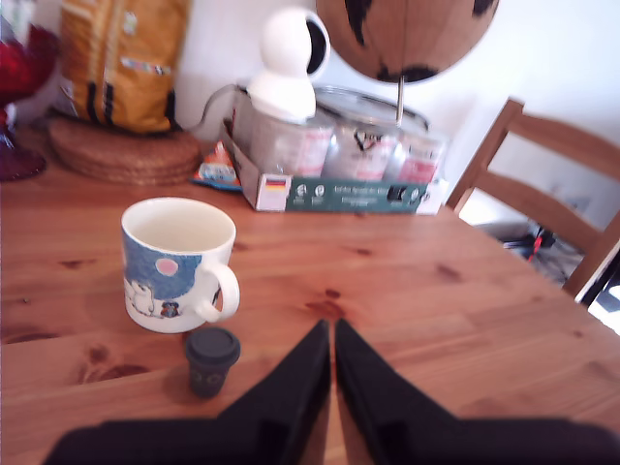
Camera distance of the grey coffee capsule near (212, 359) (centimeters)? From the lens, the grey coffee capsule near (212, 359) is about 28.1 cm away.
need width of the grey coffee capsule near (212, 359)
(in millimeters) Width-wise, the grey coffee capsule near (212, 359) comes in at 31 mm.
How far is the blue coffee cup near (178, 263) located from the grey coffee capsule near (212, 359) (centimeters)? The estimated distance from the grey coffee capsule near (212, 359) to the blue coffee cup near (178, 263) is 7.1 cm.
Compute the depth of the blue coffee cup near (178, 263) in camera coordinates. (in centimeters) Seen from the camera, the blue coffee cup near (178, 263) lies at a depth of 30.5 cm.
